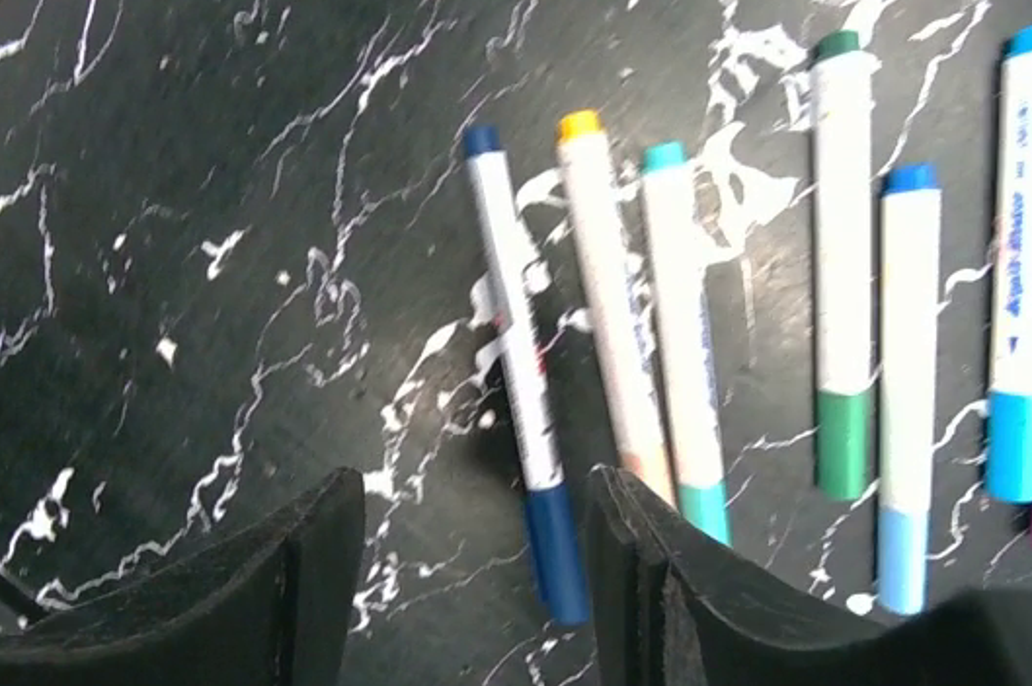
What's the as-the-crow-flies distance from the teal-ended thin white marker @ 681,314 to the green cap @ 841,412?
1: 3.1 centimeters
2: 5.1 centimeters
2
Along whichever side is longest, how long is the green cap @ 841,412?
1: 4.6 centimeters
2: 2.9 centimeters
2
